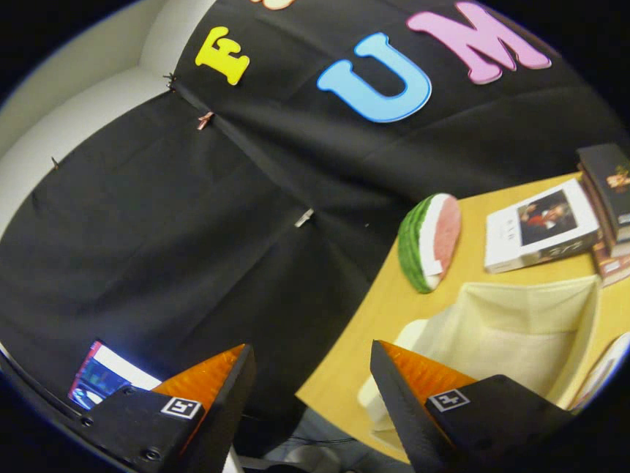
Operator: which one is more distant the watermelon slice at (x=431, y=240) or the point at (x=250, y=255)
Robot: The point at (x=250, y=255)
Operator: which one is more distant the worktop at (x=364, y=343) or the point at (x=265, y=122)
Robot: The point at (x=265, y=122)
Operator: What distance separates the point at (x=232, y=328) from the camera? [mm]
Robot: ~843 mm
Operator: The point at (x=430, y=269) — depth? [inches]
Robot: ~19 in
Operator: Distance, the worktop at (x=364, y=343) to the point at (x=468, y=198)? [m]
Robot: ~0.59 m
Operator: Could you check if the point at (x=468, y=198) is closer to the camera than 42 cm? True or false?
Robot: False
